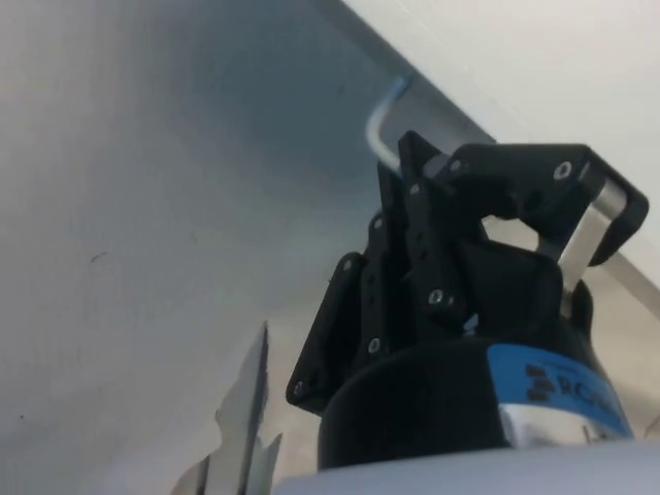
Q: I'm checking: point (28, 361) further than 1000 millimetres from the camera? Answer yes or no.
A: no
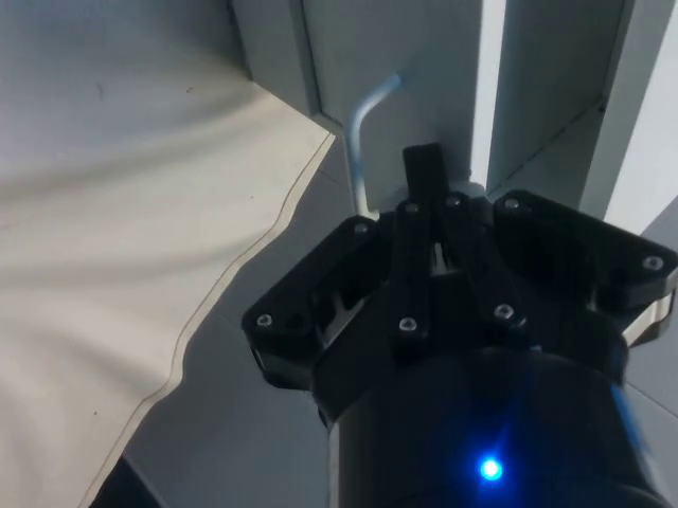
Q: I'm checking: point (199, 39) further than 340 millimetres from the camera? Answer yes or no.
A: yes
